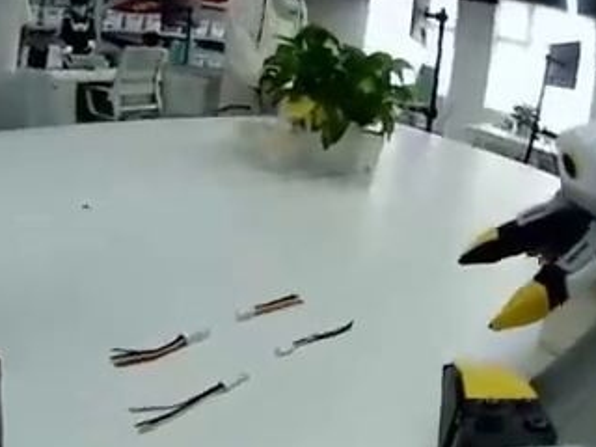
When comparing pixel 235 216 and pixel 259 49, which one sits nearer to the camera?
pixel 235 216

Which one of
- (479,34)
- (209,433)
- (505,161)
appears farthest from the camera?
(479,34)

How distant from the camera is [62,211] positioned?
0.50 m

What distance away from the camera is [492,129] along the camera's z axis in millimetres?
3542

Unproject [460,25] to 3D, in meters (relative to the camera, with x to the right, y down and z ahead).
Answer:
(2.546, -2.799, 4.949)

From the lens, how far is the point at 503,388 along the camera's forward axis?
0.10 meters

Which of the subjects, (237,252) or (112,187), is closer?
(237,252)

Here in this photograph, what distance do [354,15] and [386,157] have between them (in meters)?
5.46

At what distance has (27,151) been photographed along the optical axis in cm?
70.3

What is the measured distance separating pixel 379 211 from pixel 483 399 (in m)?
0.64

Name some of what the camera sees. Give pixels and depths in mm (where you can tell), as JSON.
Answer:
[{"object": "white table", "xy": [10, 261], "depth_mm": 357}, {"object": "cable", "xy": [317, 334]}, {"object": "potted plant", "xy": [336, 94], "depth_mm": 799}]

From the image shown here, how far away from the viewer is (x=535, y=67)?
448.4 cm

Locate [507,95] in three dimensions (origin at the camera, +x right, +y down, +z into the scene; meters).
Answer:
(3.040, -1.669, 4.794)

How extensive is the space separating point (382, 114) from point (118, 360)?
0.73m

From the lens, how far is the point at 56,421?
0.693 feet

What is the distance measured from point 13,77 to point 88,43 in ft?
11.53

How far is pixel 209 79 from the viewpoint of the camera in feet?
9.85

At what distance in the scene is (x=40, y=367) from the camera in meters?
0.25
